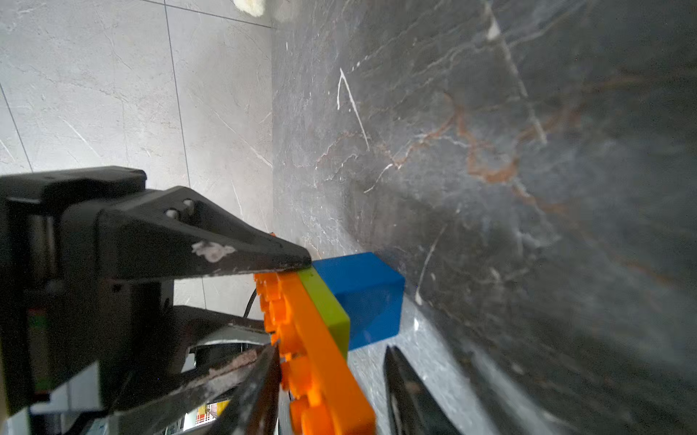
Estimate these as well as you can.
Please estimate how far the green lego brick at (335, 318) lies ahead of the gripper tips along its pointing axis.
The green lego brick at (335, 318): 0.006 m.
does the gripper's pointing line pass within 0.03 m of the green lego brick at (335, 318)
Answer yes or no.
yes
